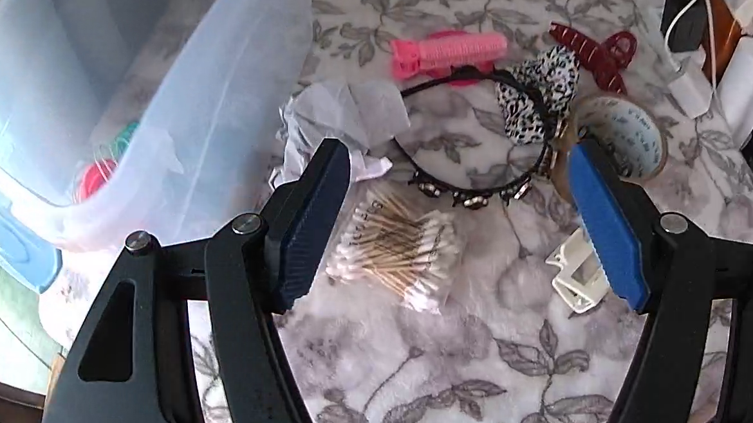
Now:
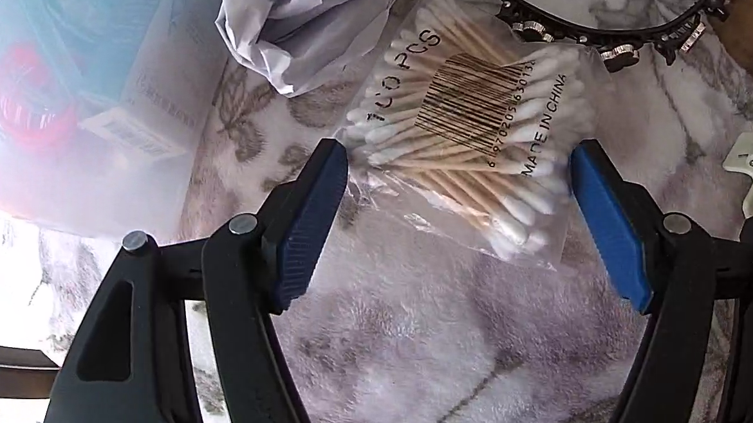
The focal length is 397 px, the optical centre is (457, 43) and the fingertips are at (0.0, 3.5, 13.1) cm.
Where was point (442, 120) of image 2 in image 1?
[384, 247]
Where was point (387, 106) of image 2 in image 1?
[357, 240]
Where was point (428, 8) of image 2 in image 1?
[373, 190]
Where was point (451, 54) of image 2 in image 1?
[388, 215]
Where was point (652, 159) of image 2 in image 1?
[496, 257]
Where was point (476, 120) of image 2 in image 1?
[401, 246]
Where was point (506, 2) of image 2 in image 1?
[416, 172]
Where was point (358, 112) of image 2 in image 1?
[343, 245]
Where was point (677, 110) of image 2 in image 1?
[515, 230]
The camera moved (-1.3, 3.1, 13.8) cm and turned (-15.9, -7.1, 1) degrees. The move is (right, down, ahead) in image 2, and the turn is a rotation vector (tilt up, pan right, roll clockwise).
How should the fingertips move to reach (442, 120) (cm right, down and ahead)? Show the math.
Same point in image 1: (384, 247)
Lens distortion: too large to triangulate
Estimated depth ≈ 11.2 cm
Right of the camera = (x - centre x) · depth / focal length = (442 - 457) · 11.2 / 397 = -0.4 cm
Down from the camera = (y - centre y) · depth / focal length = (120 - 43) · 11.2 / 397 = 2.2 cm
Offset = (right, down, depth) - fingertips = (-0.4, 2.2, 11.2) - (0.0, 3.5, 13.1) = (-0.4, -1.3, -1.9) cm
Would the fingertips close on that exact spot? maybe
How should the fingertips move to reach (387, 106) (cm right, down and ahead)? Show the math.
Same point in image 1: (357, 240)
Lens distortion: too large to triangulate
Estimated depth ≈ 11.6 cm
Right of the camera = (x - centre x) · depth / focal length = (387 - 457) · 11.6 / 397 = -2.0 cm
Down from the camera = (y - centre y) · depth / focal length = (106 - 43) · 11.6 / 397 = 1.8 cm
Offset = (right, down, depth) - fingertips = (-2.0, 1.8, 11.6) - (0.0, 3.5, 13.1) = (-2.0, -1.7, -1.5) cm
Would the fingertips close on that exact spot? no
